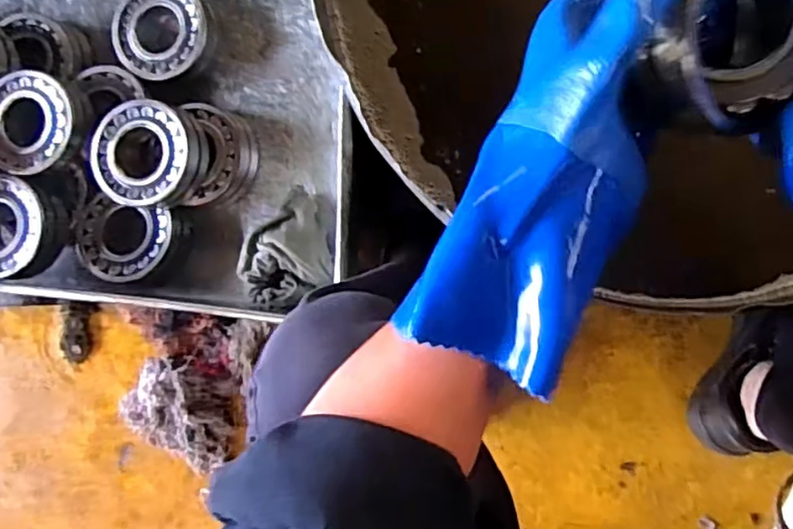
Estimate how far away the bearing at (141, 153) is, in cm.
66.7
